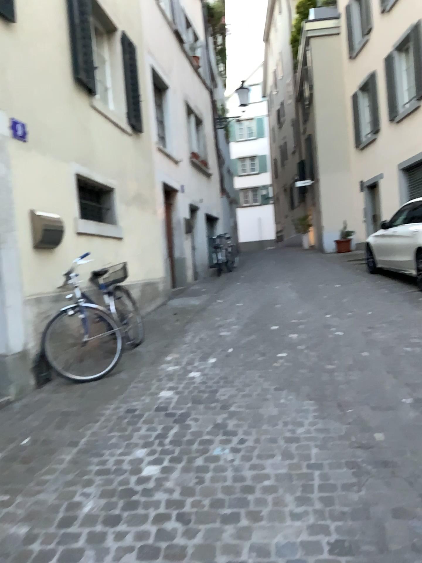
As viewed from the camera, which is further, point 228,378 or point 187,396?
point 228,378

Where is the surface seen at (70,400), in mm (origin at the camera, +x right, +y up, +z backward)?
(-1056, -944, -3561)

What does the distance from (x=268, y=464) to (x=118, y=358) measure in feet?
7.58

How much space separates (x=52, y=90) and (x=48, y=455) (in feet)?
10.9

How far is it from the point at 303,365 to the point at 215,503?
2036 millimetres

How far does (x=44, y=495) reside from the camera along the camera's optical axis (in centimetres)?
236

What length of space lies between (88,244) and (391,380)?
126 inches

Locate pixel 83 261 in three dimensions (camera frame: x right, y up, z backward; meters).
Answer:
(-1.22, 0.13, -4.54)

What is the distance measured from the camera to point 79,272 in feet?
14.5

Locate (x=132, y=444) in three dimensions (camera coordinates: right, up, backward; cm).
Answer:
(-47, -101, -281)

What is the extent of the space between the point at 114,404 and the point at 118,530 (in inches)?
56.5

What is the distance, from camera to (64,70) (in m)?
4.64

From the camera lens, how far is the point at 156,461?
258 cm

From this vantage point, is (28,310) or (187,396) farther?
(28,310)

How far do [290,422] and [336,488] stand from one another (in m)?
0.73

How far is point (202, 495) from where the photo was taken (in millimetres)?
2238

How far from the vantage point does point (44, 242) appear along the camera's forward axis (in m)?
4.08

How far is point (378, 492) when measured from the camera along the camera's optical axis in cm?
217

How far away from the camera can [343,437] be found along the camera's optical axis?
106 inches

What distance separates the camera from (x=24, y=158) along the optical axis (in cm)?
395
